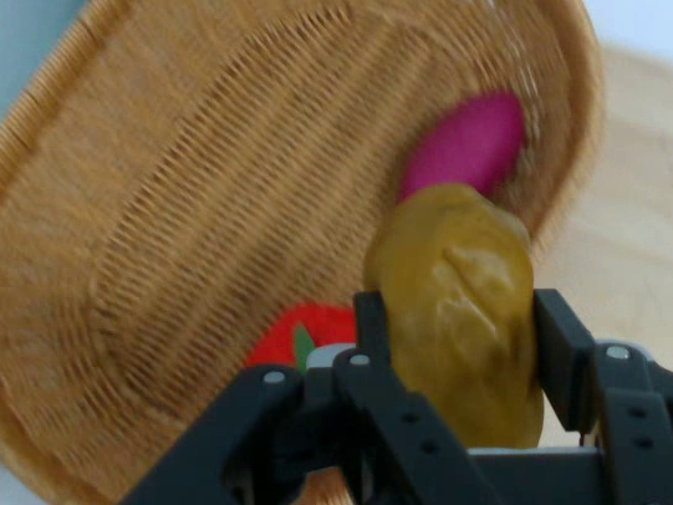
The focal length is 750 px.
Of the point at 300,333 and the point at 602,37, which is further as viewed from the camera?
the point at 602,37

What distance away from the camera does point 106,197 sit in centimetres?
43.6

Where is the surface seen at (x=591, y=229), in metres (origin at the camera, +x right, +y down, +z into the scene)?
(0.142, -0.013, 0.422)

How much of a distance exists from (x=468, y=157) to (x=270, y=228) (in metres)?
0.120

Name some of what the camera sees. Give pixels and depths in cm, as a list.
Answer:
- potato (462, 310): 17.7 cm

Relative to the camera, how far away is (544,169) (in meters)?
0.383

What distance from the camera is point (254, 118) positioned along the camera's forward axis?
0.449m

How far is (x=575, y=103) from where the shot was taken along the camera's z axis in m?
0.373

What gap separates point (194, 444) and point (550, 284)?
32.7 centimetres

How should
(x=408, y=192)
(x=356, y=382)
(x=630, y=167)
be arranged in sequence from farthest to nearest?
(x=630, y=167)
(x=408, y=192)
(x=356, y=382)

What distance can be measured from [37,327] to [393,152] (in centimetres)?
22.0

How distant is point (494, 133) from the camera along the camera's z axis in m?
0.392

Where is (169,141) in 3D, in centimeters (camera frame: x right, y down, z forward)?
(-9.9, -6.6, 44.7)

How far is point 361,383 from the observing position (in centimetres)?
13.3

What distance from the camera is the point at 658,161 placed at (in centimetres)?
43.0

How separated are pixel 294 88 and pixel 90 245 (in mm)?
151

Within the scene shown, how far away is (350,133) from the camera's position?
44.3 cm

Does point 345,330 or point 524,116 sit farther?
point 524,116
